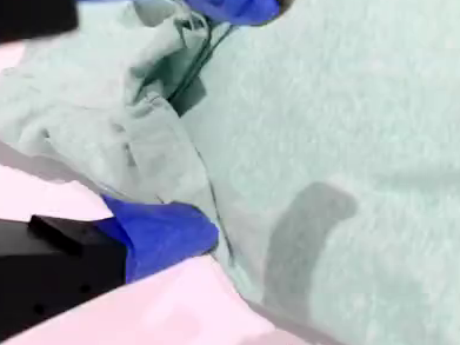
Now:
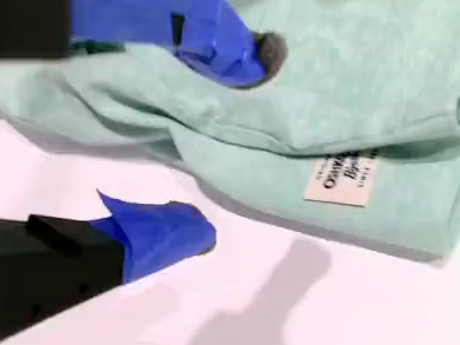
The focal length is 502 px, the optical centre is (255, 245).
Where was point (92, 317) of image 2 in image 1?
out of view
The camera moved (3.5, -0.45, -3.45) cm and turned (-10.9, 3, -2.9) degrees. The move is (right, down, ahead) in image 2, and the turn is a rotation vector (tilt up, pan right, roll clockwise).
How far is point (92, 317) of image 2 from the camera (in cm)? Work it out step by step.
Same point in image 1: out of view, so can't triangulate
Depth: about 19.5 cm
